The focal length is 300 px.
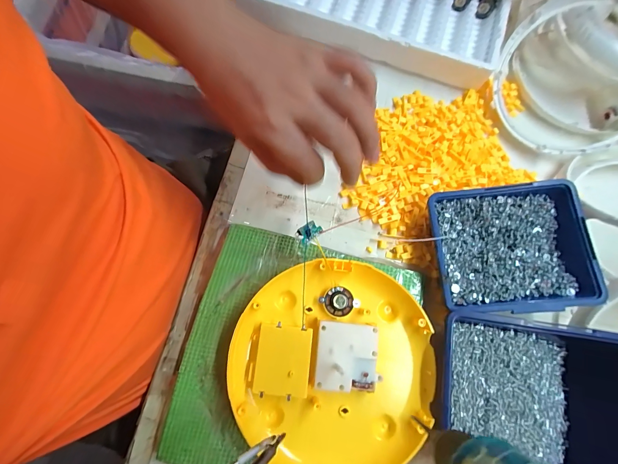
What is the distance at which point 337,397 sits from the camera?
0.279m

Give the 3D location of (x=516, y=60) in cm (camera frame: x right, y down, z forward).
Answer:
(28.0, -23.2, 40.9)

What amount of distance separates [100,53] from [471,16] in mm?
617

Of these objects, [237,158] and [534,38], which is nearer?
[237,158]

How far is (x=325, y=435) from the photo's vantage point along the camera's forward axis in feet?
0.867

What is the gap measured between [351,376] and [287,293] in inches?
3.77

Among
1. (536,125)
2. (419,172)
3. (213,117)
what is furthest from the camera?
(213,117)

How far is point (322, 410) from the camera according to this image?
0.274 meters

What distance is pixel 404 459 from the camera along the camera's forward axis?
248 millimetres

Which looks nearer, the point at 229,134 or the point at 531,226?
the point at 531,226

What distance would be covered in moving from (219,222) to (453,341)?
26.4 cm

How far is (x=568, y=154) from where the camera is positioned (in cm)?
36.0

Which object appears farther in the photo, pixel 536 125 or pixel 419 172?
pixel 536 125

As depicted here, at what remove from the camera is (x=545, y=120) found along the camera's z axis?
1.271ft

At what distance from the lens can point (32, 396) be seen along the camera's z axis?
0.626 ft

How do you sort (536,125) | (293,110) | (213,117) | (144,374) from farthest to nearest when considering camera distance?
1. (213,117)
2. (536,125)
3. (144,374)
4. (293,110)

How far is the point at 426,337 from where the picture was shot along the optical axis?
0.929ft

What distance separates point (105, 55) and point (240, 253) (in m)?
0.508

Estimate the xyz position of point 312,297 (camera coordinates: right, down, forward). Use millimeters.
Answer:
(4, 64, 297)

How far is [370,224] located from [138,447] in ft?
1.042

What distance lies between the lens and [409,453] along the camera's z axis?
9.82 inches

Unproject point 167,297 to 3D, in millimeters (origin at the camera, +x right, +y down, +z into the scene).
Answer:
(-133, 61, 284)

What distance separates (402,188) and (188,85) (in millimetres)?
446
